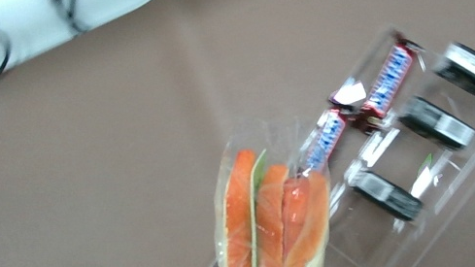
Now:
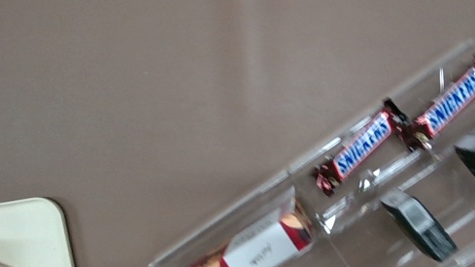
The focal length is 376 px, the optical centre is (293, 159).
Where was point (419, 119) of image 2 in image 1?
[364, 106]
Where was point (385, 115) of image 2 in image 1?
[334, 112]
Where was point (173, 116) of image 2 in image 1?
[163, 173]
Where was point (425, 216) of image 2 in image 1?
[383, 184]
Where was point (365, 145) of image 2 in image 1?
[325, 143]
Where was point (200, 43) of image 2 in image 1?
[167, 106]
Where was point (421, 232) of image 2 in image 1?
[384, 200]
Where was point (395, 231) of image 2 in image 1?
[385, 211]
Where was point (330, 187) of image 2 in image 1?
hidden
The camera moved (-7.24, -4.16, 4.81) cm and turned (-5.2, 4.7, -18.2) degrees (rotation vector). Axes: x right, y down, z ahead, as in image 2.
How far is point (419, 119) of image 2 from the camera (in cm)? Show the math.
Match in image 1: (364, 106)
Lens distortion: small
Without the rotation = (364, 106) rotated by (5.2, -4.7, 18.2) degrees = (352, 92)
Shift in x = 352 - 419 = -67 px
Pixels from centre = 352 - 293 = 59 px
Depth = (focal length × move right - pixels from centre × move ahead) / shift = (376 × (-7.24) - 59 × 4.81) / (-67) = (-2722.24 - 283.79) / (-67) = -3006.03 / (-67) = 44.9 cm
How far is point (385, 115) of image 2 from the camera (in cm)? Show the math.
Match in image 1: (334, 112)
Lens distortion: small
Without the rotation = (334, 112) rotated by (5.2, -4.7, 18.2) degrees = (322, 88)
Shift in x = 322 - 385 = -63 px
Pixels from centre = 322 - 293 = 29 px
Depth = (focal length × move right - pixels from centre × move ahead) / shift = (376 × (-7.24) - 29 × 4.81) / (-63) = (-2722.24 - 139.49) / (-63) = -2861.73 / (-63) = 45.4 cm
